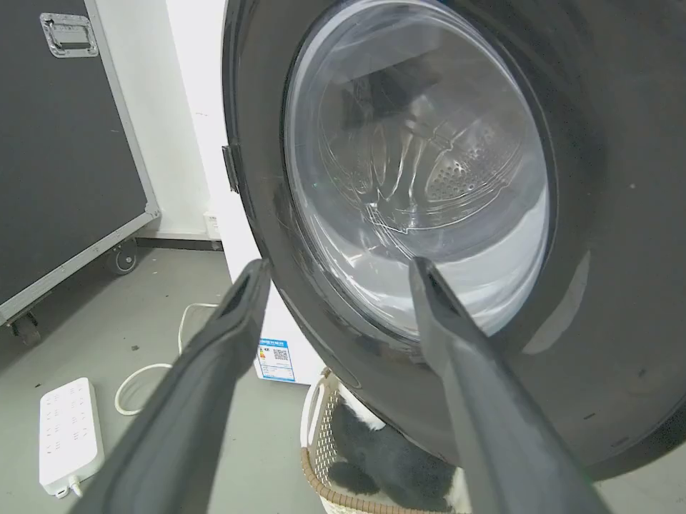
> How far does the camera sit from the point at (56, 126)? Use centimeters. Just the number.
87.4
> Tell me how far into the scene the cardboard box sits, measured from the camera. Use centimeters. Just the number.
Can't see any cardboard box
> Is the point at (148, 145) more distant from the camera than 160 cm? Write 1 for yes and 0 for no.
0
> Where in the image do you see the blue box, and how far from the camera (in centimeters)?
Can't see any blue box
